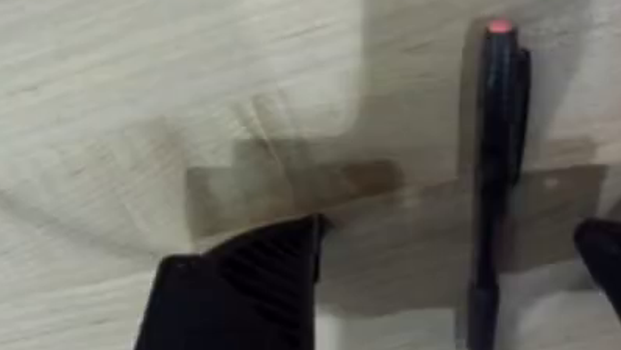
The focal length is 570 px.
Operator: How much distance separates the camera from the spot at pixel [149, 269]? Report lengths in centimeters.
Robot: Around 21.3 cm.
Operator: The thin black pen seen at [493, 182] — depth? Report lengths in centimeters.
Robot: About 19.9 cm.
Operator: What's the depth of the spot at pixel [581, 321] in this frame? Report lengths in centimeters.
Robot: It's 23.0 cm away.
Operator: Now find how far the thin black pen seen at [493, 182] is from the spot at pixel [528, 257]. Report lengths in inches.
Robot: That's roughly 1.6 in.
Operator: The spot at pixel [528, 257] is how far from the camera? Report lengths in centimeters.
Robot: It's roughly 21.7 cm from the lens.
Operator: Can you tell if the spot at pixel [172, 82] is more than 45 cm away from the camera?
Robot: No.
